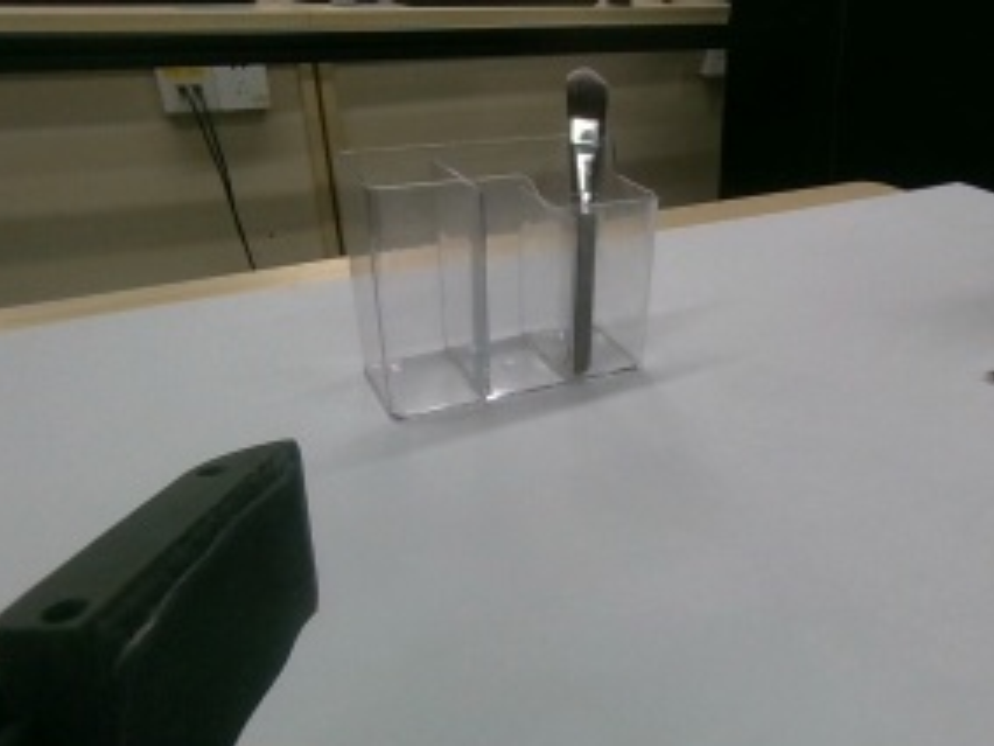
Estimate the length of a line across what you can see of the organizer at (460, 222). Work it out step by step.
Actual span ≈ 11.7 cm
Edge pixels: (493, 140), (513, 392)
Apparent span = √((513 - 493)² + (392 - 140)²) = 253 px
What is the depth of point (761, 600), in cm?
24.5
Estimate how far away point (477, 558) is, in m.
0.258
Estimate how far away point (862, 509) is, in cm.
28.7
